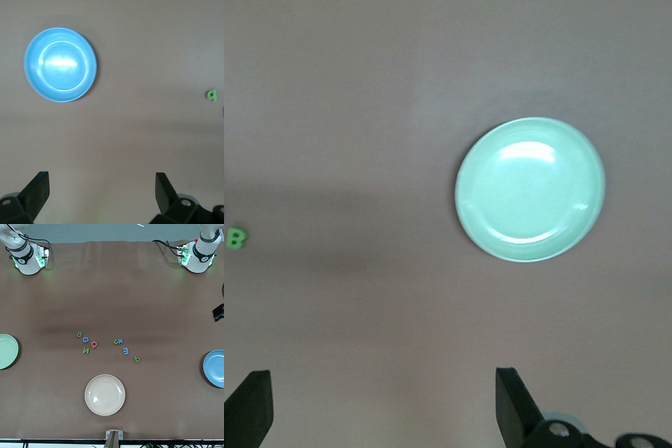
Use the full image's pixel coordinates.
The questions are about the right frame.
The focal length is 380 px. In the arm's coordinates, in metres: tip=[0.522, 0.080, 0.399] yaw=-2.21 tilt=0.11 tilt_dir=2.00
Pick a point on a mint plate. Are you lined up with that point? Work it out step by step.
Mint plate: at (531, 190)
Spot straight below the gripper: (414, 219)
Gap right in the image ≈ 0.166 m
Gap up in the image ≈ 0.042 m
Image right, in the arm's axes = (cos(yaw), sin(yaw)) = (cos(-2.21), sin(-2.21)) = (-0.597, -0.803)
Image up, in the arm's axes = (-sin(yaw), cos(yaw)) = (0.803, -0.597)
Move = gap right × image right + gap up × image up = 0.166 × (-0.597, -0.803) + 0.042 × (0.803, -0.597) = (-0.065, -0.158) m
New position = tip + move = (0.522, 0.080) + (-0.065, -0.158) = (0.457, -0.078) m
Distance to move = √((-0.065)² + (-0.158)²) = 0.171 m
Lined up (within 0.02 m)? 0.171 ≥ 0.02, so no
